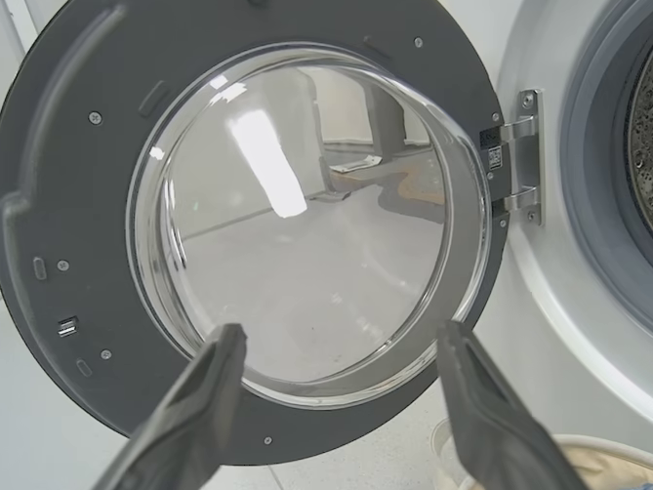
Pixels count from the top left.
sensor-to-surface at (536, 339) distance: 0.577 meters.
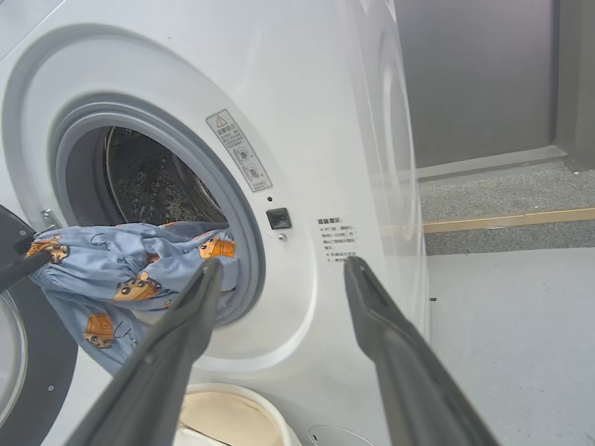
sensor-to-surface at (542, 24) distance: 0.840 meters.
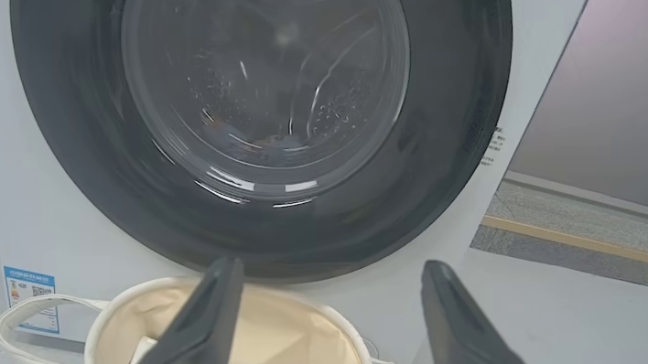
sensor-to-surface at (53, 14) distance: 0.444 meters.
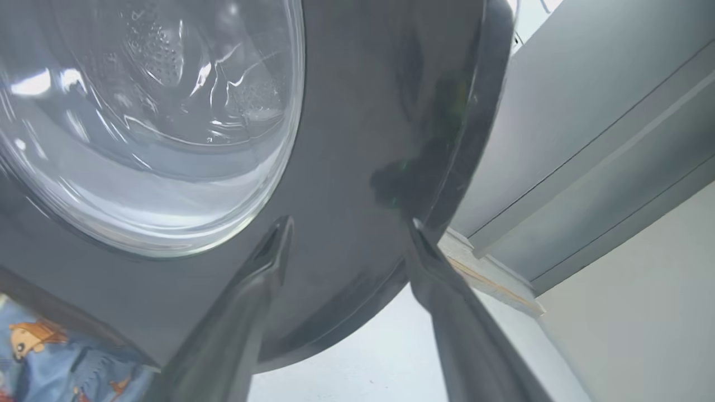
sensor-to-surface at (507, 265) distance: 2.154 meters.
